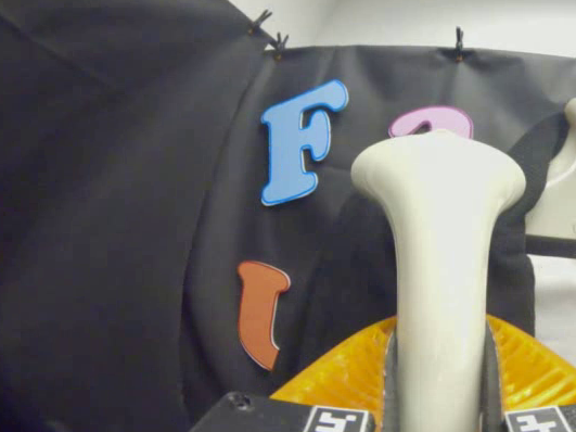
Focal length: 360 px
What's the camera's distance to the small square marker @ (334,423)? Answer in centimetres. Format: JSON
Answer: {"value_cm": 6.9}
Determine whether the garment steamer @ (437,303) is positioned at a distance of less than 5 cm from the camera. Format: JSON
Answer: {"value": false}
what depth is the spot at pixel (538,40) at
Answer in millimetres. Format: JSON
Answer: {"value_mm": 776}
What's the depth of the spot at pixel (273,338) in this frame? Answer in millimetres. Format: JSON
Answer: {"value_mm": 763}
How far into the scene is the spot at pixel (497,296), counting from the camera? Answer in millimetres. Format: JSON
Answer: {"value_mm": 161}
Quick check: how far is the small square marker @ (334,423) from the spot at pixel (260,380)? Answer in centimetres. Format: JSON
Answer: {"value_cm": 81.5}
